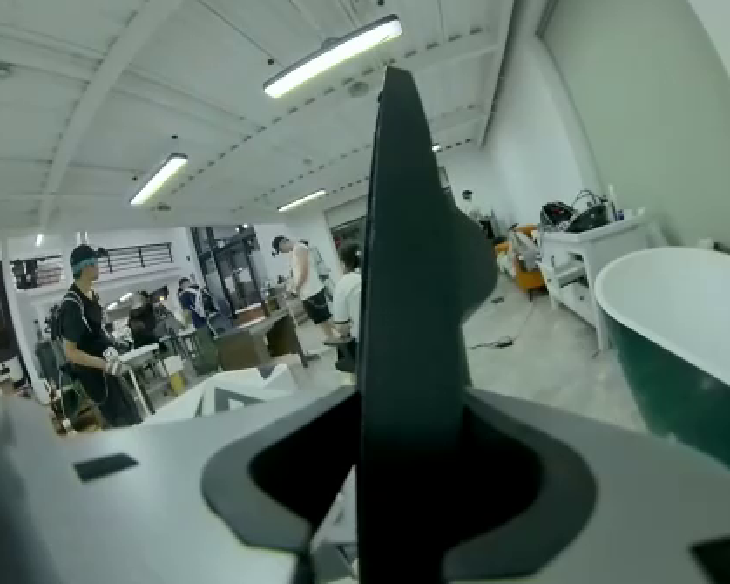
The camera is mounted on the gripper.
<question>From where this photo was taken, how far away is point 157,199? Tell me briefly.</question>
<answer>From the viewpoint of this photo, point 157,199 is 348cm away.</answer>
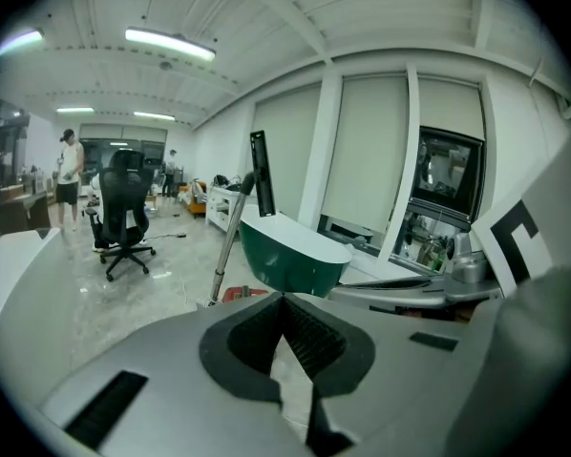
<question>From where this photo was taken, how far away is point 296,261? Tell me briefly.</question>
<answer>From the viewpoint of this photo, point 296,261 is 112cm away.</answer>
